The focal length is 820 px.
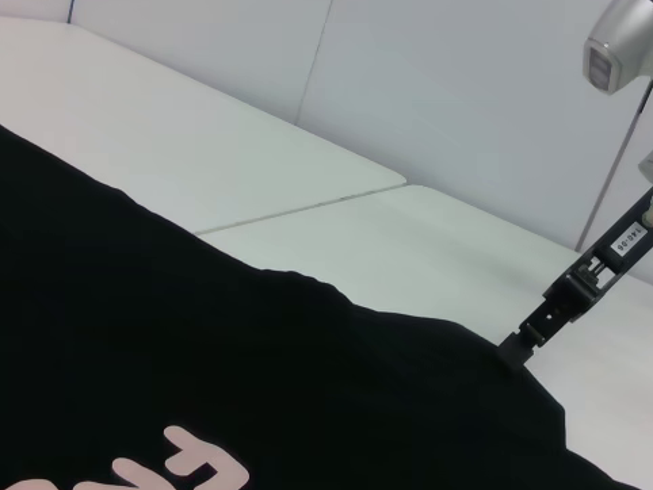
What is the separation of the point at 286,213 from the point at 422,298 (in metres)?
0.150

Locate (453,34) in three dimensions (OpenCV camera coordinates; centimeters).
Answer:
(13.6, -22.7, 88.8)

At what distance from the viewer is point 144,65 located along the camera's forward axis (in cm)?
103.5

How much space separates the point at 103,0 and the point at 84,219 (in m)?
0.637

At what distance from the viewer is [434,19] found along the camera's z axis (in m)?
0.894

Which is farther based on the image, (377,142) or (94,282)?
(377,142)

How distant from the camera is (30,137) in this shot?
0.681 meters

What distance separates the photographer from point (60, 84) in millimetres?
851

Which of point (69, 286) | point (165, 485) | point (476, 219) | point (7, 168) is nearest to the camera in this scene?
point (165, 485)

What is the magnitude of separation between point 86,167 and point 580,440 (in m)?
0.418

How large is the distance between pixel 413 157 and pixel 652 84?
262mm

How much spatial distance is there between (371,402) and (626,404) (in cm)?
21.2

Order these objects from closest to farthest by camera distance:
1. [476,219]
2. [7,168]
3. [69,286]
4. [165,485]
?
[165,485]
[69,286]
[7,168]
[476,219]

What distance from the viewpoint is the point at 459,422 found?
17.70 inches

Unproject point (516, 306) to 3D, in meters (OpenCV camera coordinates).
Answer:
(0.153, 0.050, 0.670)

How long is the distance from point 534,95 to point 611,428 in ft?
1.431

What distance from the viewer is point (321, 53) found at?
38.12 inches

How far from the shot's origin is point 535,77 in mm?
856

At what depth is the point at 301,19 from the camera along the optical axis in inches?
38.20

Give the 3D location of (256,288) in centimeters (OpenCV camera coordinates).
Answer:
(-4.5, 2.9, 53.4)

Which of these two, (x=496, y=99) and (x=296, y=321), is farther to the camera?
(x=496, y=99)

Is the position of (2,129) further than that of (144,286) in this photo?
Yes

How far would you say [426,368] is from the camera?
1.632ft
